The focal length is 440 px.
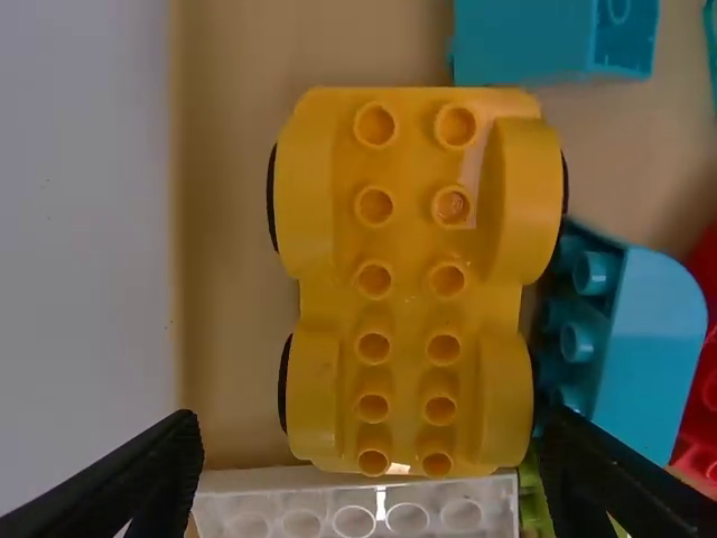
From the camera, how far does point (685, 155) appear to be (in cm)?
11.0

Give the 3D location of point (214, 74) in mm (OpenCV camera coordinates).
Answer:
(-40, -51, 112)

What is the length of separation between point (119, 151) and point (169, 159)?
15mm

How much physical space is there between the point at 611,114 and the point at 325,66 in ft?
0.24

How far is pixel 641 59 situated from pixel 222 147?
0.328 ft

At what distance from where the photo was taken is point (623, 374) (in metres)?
0.09

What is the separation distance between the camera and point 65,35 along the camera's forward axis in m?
0.11

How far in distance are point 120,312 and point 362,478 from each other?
0.09 meters

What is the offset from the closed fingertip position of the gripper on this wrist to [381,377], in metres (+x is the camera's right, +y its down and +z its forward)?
(0.002, -0.012, 0.000)

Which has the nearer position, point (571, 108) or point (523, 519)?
point (571, 108)

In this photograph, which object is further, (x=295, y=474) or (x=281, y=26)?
(x=295, y=474)

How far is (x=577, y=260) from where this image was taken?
9.9 centimetres

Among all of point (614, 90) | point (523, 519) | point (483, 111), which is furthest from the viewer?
point (523, 519)

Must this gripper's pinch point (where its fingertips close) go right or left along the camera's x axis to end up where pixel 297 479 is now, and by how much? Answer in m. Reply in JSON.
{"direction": "left", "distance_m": 0.022}

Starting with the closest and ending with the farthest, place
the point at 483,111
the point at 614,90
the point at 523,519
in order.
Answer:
the point at 483,111 → the point at 614,90 → the point at 523,519

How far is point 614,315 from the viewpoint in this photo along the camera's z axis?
0.298 feet

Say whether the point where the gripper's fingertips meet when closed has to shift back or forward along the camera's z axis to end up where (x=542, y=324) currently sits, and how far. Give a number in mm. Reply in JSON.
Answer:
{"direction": "forward", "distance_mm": 21}

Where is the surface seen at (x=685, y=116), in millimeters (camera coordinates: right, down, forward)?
(78, -39, 107)

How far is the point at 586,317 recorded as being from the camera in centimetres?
9.9

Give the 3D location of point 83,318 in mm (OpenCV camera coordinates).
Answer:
(-89, 14, 135)

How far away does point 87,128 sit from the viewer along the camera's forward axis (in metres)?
0.12

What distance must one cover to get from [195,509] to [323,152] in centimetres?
12.4

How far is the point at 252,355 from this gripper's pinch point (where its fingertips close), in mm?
53

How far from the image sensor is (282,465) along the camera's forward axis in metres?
0.14

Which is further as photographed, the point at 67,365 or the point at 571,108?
the point at 67,365

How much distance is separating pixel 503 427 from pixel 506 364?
13 mm

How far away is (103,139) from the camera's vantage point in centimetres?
11.9
